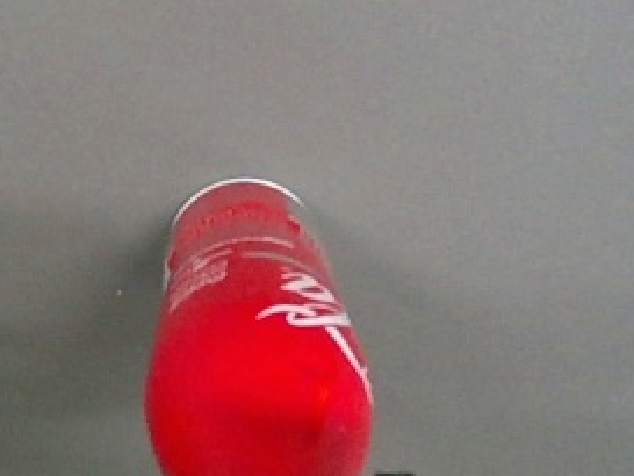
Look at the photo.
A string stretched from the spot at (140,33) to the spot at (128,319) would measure 10.0cm.
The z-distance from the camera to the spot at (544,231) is 32.2cm.
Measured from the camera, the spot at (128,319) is 31.2cm away.
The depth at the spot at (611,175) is 31.9cm.
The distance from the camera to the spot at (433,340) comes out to 33.0cm.
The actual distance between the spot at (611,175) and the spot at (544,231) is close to 2.9cm.
